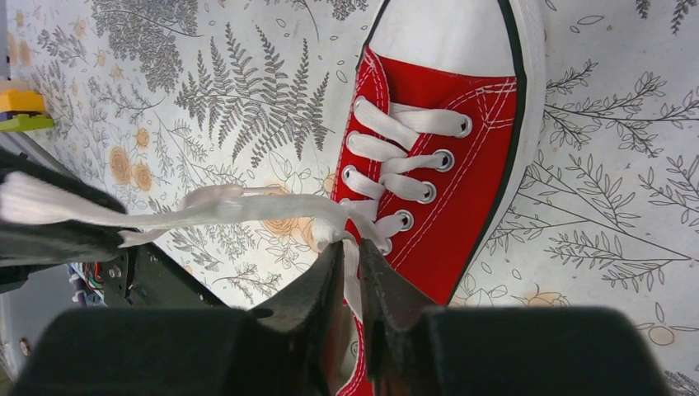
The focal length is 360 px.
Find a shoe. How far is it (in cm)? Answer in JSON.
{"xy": [440, 142], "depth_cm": 15.2}
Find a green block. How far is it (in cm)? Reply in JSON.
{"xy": [22, 123], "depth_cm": 41.8}
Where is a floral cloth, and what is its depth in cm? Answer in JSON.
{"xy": [195, 88], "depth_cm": 28.8}
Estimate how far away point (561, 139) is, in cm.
16.7
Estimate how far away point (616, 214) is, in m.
0.162
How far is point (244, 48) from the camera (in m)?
0.254
